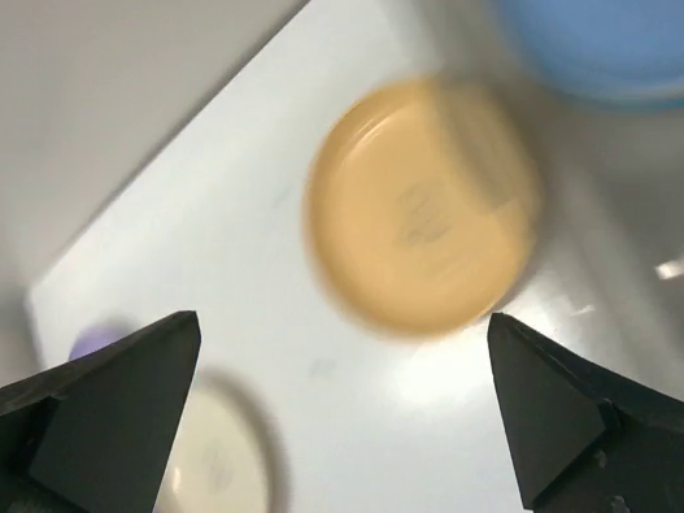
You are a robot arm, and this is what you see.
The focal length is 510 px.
<question>What's the depth of the spot at pixel (499, 444) in this frame?
(1) 59.2 cm
(2) 14.6 cm
(3) 23.3 cm
(4) 37.1 cm</question>
<answer>4</answer>
<question>What is the direct line distance between the spot at pixel (539, 200) and the spot at pixel (201, 507)?
(1) 49.7 cm
(2) 35.0 cm</question>
<answer>1</answer>
<question>How much farther from the camera is the spot at pixel (201, 507) than the spot at pixel (319, 314)?
(1) 5.4 cm
(2) 11.1 cm
(3) 2.6 cm
(4) 1.3 cm</question>
<answer>2</answer>
<question>Camera-wise, the spot at pixel (174, 324) or the spot at pixel (589, 178), which is closer?
(1) the spot at pixel (589, 178)
(2) the spot at pixel (174, 324)</question>
<answer>2</answer>
<question>What's the range from the camera to the spot at pixel (410, 107)?
(1) 39.4 cm
(2) 58.4 cm</question>
<answer>1</answer>
<question>Estimate depth: the spot at pixel (539, 200).
(1) 68.2 cm
(2) 34.8 cm</question>
<answer>2</answer>
<question>What's the spatial distance between the spot at pixel (319, 314) and the spot at pixel (589, 178)?
(1) 25.5 cm
(2) 55.5 cm
(3) 11.7 cm
(4) 5.3 cm</question>
<answer>1</answer>
